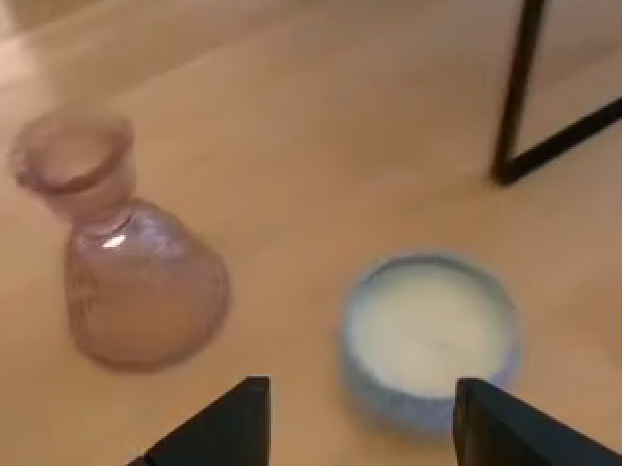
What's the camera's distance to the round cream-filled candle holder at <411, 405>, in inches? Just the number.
8.2
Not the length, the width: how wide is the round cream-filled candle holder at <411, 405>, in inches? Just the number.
2.4
